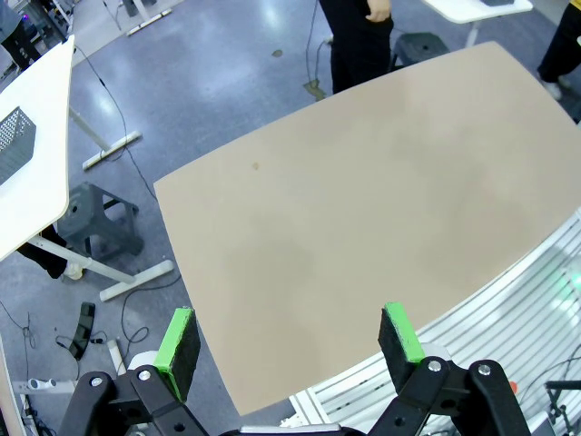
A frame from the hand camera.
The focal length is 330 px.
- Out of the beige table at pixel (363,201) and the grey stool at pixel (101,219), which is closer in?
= beige table
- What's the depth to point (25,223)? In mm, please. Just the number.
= 846
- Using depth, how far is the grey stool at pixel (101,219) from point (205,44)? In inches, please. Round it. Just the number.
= 67
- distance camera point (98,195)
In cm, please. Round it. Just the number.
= 150
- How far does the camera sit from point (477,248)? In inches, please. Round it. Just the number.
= 25
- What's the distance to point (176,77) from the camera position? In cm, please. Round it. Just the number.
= 225
